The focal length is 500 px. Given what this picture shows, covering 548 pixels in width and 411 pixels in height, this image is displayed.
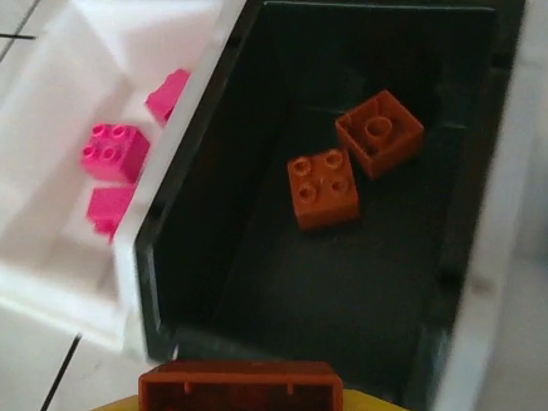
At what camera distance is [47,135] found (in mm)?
283

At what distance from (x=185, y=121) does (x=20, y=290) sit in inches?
5.00

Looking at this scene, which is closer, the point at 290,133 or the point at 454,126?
the point at 454,126

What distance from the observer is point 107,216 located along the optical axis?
262 mm

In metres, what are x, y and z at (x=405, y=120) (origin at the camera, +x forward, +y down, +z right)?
(0.255, -0.042, 0.064)

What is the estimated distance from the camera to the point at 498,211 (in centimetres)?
16.8

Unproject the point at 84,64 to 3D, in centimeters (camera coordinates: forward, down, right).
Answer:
(30.1, -8.6, -11.6)

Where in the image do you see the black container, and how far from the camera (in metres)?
[205,273], 0.237 metres

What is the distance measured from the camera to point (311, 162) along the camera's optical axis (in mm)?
255

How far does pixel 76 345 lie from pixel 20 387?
40mm

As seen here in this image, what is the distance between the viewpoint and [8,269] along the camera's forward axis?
0.810 ft

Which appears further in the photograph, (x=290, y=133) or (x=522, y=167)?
(x=290, y=133)

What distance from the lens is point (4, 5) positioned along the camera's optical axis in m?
0.44

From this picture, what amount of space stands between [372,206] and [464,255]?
0.327ft

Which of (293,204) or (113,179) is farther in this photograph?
(113,179)

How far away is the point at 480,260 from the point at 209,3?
18.0 centimetres

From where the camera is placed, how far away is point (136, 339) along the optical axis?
218mm

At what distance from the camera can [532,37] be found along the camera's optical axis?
7.77 inches
